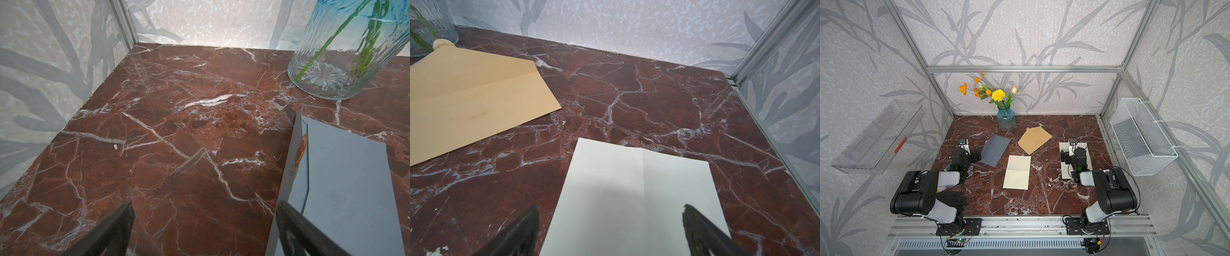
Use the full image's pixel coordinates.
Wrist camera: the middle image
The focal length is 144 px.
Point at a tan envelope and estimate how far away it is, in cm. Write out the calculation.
Pixel: (472, 97)
Opposite edges: (449, 40), (485, 138)
Size in the image = √((485 - 449)² + (138 - 40)²) = 104 px
Real size ≈ 15.5 cm
Depth = focal length × real size / size in the image = 144 × 15.5 / 104 = 21.5 cm
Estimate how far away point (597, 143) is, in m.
0.205
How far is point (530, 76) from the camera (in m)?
0.275
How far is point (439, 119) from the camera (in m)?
0.198
